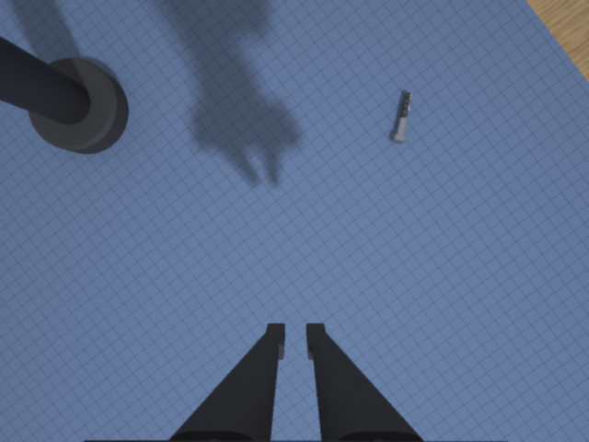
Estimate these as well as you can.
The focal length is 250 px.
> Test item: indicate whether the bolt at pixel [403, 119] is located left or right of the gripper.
Pretty sure it's right.
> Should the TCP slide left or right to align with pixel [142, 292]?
For pixel [142, 292], it's left.
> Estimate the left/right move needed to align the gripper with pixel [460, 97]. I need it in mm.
166 millimetres right.
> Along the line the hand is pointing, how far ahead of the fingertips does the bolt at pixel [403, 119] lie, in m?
The bolt at pixel [403, 119]: 0.134 metres.
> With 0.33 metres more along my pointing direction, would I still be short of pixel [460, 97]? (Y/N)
N
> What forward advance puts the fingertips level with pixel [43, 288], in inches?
I'd say 5.5 inches.
